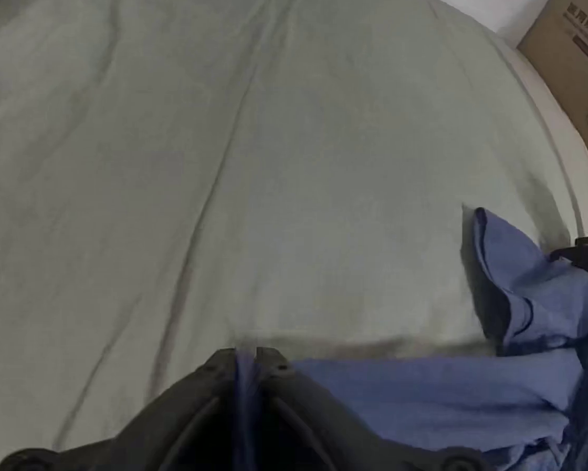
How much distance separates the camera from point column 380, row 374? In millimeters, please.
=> Point column 380, row 374 appears at a camera distance of 148 mm.
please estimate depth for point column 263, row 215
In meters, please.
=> The distance from the camera to point column 263, row 215 is 0.169 m.
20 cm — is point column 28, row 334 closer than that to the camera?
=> yes
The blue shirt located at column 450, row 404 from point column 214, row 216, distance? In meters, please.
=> The blue shirt located at column 450, row 404 and point column 214, row 216 are 0.184 m apart.
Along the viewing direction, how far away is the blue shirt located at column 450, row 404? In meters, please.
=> From the lens, the blue shirt located at column 450, row 404 is about 0.153 m away.
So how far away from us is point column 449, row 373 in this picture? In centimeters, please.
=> Along the camera's viewing axis, point column 449, row 373 is 15.8 cm out.
